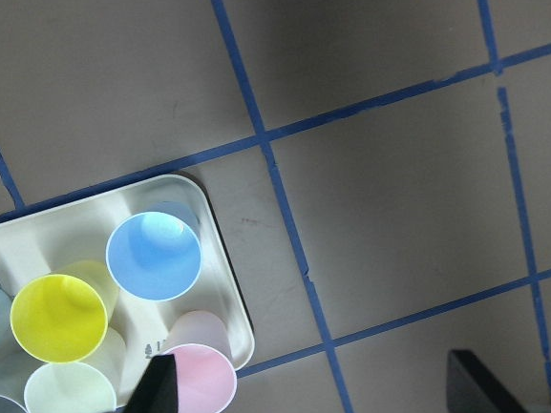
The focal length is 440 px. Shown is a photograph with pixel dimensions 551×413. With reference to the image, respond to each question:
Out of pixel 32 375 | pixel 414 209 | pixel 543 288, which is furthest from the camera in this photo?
pixel 543 288

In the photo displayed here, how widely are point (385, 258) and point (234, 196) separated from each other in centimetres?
17.3

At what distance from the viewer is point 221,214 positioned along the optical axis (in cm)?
44.1

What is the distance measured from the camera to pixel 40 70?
0.394m

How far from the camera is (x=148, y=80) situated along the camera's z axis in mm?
405

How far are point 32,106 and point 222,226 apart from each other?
206 mm

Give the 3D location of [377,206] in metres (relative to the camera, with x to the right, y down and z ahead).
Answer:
(0.105, 0.000, 0.456)

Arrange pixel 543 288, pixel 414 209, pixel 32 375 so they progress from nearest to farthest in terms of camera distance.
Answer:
pixel 32 375 → pixel 414 209 → pixel 543 288

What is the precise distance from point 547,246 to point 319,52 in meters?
0.327

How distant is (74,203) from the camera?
417 millimetres

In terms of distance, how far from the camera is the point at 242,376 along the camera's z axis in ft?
1.601

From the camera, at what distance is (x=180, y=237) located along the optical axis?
0.432 meters

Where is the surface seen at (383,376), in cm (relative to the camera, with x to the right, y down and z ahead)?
(12.3, 19.3, 50.5)

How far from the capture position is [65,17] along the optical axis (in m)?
0.386

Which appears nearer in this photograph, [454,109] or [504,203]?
[454,109]

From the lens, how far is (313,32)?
408 mm

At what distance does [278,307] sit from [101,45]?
0.308 metres

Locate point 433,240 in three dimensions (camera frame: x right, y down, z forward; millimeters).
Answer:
(167, 36, 471)

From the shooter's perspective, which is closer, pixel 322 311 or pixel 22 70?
pixel 22 70

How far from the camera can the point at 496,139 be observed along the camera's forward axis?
45.0 cm

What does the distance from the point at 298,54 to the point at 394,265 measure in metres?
0.239

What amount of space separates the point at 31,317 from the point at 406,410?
41.3 centimetres
